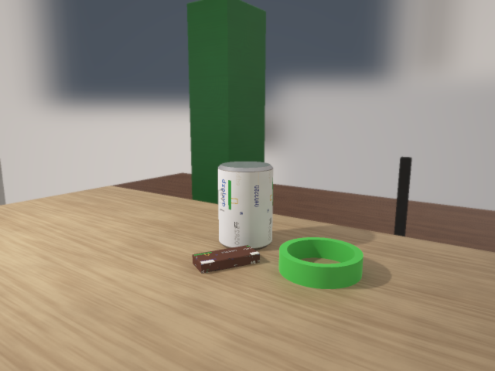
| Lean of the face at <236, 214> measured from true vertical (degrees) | 0 |
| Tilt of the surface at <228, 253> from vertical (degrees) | 90 |
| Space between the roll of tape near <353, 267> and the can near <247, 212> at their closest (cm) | 4.3 |
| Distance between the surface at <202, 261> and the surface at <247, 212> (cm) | 9.0 |
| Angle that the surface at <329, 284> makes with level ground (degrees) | 90 |
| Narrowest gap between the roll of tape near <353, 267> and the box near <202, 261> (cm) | 2.5 |
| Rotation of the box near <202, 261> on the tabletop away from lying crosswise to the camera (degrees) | 26 |
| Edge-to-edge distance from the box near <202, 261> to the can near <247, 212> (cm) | 0.7 |
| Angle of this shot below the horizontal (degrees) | 11 |
